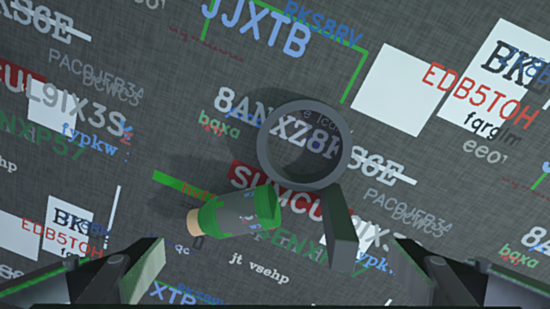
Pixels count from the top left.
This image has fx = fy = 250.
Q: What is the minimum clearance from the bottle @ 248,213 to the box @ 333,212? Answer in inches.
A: approx. 1.8in
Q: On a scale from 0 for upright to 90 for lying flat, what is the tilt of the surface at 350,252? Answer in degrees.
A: approx. 90 degrees
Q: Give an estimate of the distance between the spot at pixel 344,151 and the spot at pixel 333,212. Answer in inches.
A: approx. 2.4in
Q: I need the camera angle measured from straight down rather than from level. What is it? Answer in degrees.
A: approx. 19 degrees
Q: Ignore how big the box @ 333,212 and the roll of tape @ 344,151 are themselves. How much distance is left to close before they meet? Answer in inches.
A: approx. 0.2in
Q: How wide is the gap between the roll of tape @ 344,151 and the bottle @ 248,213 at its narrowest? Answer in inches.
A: approx. 0.3in
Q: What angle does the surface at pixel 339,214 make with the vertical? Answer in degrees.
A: approx. 0 degrees
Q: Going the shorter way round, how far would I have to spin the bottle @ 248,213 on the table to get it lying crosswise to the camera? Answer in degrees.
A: approx. 17 degrees
